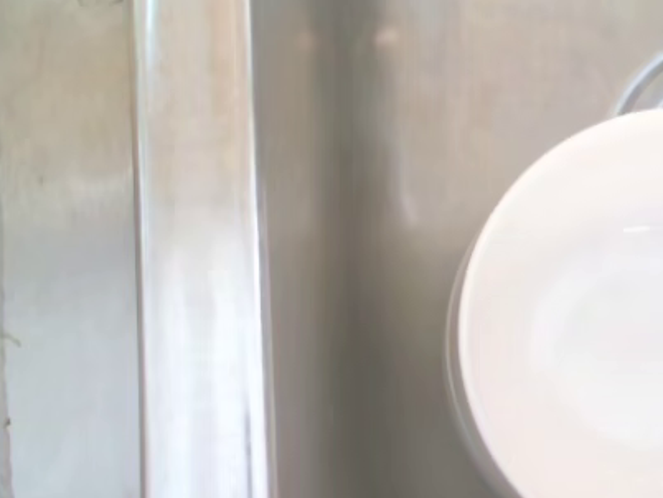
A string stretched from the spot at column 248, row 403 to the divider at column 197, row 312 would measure 1.0 in.
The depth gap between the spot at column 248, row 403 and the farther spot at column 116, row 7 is 9.0 in.
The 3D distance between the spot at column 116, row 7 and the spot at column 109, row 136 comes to 2.3 in.
